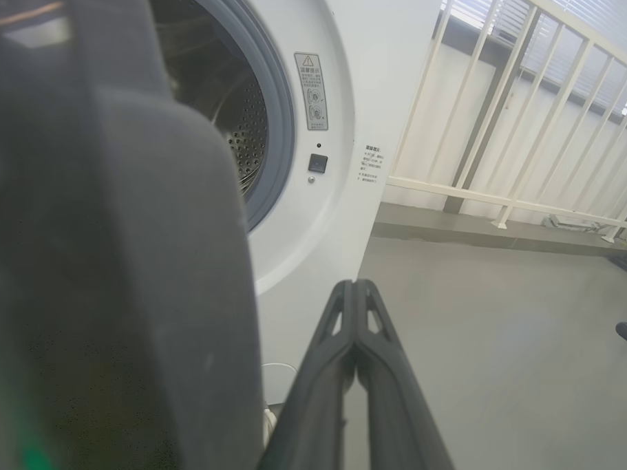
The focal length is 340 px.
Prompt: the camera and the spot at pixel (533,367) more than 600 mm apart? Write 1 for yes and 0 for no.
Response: 1

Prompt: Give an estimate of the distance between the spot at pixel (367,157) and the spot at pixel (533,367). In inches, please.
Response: 30 in

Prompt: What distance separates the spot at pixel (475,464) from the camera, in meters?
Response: 0.57 m

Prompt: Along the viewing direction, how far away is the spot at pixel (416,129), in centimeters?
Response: 124 cm

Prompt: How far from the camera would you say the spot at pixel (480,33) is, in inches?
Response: 41 in

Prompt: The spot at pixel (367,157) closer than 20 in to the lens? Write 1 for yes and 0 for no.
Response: 1

